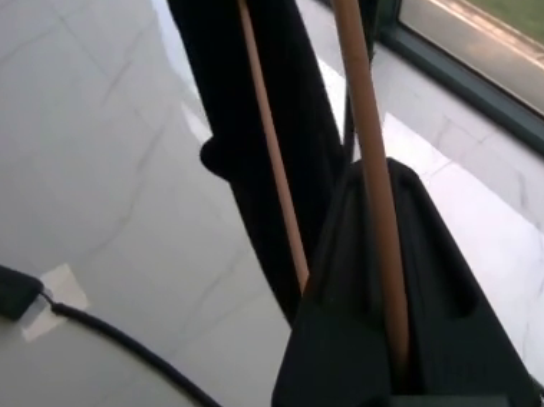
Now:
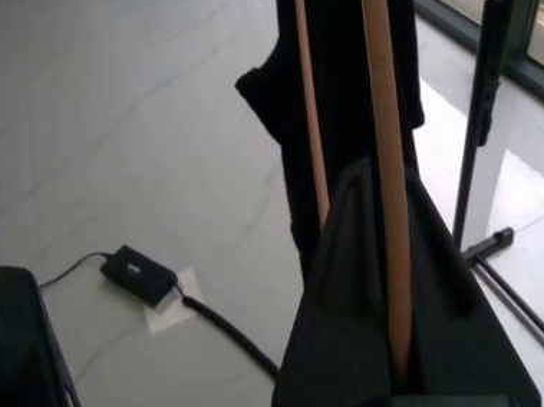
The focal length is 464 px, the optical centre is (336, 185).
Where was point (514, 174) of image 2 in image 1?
[396, 136]
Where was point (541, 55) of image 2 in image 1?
[412, 20]
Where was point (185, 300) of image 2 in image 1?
[55, 308]
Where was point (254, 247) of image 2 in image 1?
[132, 239]
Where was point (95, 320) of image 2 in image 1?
out of view
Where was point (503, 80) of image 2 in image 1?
[378, 47]
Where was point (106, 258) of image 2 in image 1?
out of view
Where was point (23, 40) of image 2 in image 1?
out of view
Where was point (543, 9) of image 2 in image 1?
out of view
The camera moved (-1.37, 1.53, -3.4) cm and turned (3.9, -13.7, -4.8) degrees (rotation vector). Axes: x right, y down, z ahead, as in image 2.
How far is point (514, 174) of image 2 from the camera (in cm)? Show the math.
Match in image 1: (396, 136)
Lens distortion: small
With the camera's turn undone = (396, 136) rotated by (-3.9, 13.7, 4.8) degrees = (517, 176)
Parallax in x = 517 - 514 = 3 px, too small to triangulate
Estimated depth ~ 138.3 cm
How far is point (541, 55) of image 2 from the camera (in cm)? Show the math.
Match in image 1: (412, 20)
Lens distortion: small
With the camera's turn undone = (412, 20) rotated by (-3.9, 13.7, 4.8) degrees = (543, 56)
Parallax in x = 543 - 541 = 2 px, too small to triangulate
Estimated depth ~ 160.7 cm
